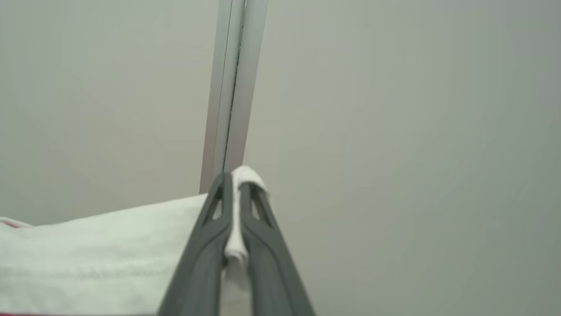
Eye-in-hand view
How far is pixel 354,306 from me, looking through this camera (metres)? About 0.543 metres
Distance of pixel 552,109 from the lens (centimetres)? About 43.2 centimetres
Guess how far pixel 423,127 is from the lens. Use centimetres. About 45.5 centimetres
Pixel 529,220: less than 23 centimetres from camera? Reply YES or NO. NO
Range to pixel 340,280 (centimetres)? About 53.3 centimetres
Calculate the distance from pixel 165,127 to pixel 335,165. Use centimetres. About 29.5 centimetres
